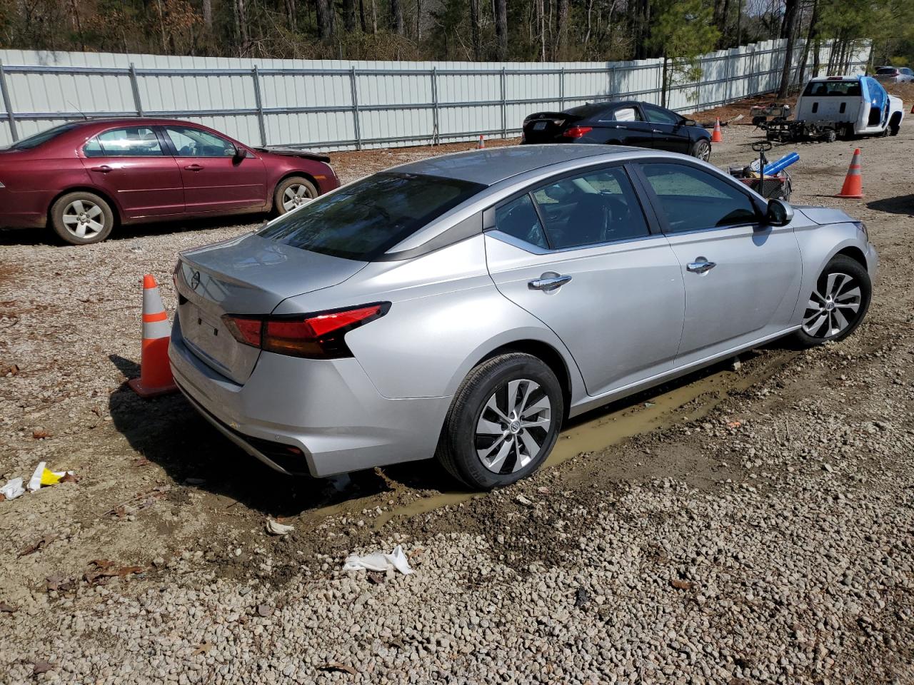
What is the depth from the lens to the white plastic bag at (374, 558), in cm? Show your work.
Edge pixels: (343, 565), (413, 571)
Real span across the line of sight ≈ 29.9 cm
Span in the image = √((413 − 343)² + (571 − 565)²) = 70 px
Focal length ≈ 750 px
Depth = focal length × real span / span in the image = 750 × 29.9 / 70 = 320.4 cm
